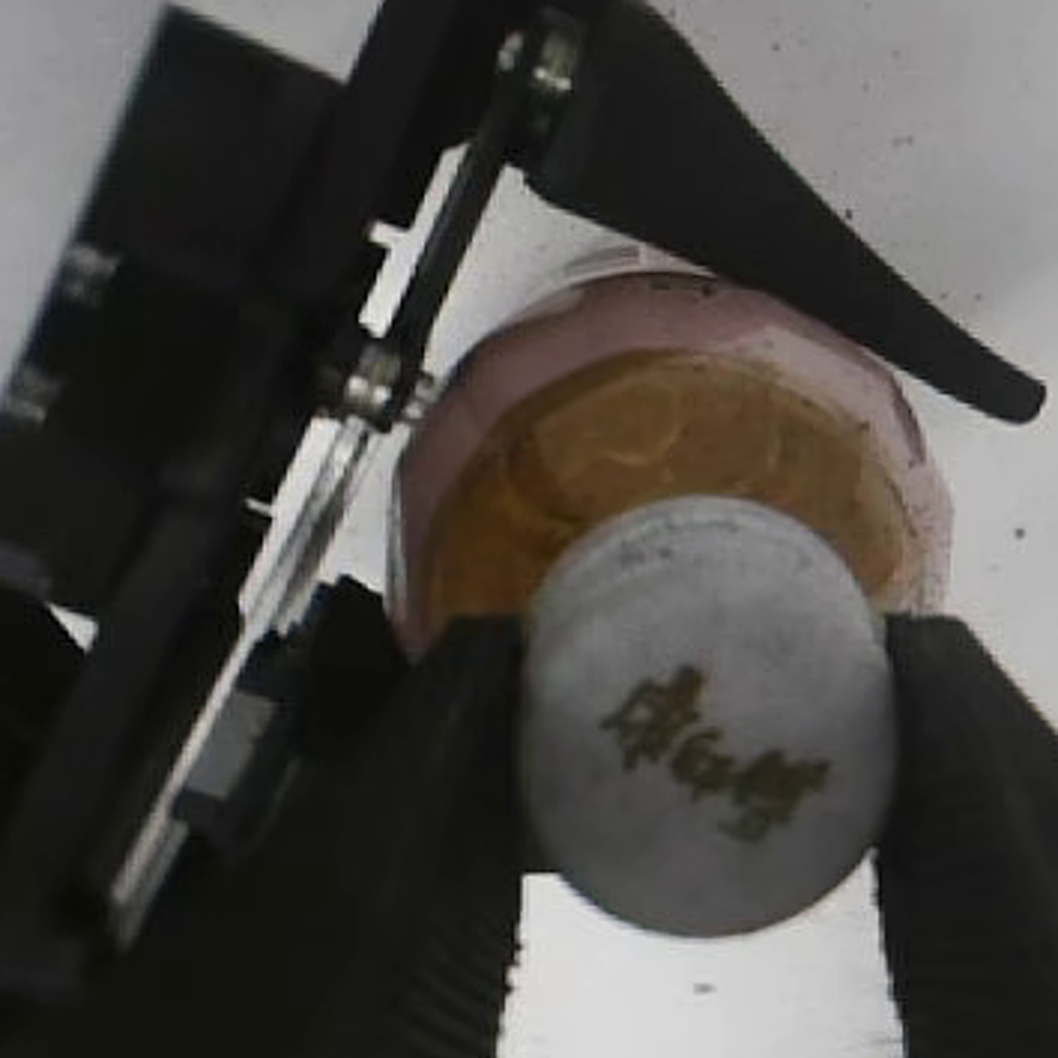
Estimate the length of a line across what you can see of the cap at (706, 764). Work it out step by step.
True size ≈ 3.3 cm
Edge pixels: (706, 497), (706, 936)
Apparent size = 936 - 497 = 439 px
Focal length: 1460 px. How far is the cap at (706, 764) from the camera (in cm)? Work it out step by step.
Depth = focal length * true size / apparent size = 1460 * 3.3 / 439 = 11.0 cm
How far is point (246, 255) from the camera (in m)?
0.139
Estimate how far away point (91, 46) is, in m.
0.085
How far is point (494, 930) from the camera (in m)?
0.101
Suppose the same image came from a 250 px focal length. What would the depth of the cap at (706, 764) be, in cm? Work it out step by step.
Depth = focal length * true size / apparent size = 250 * 3.3 / 439 = 1.9 cm
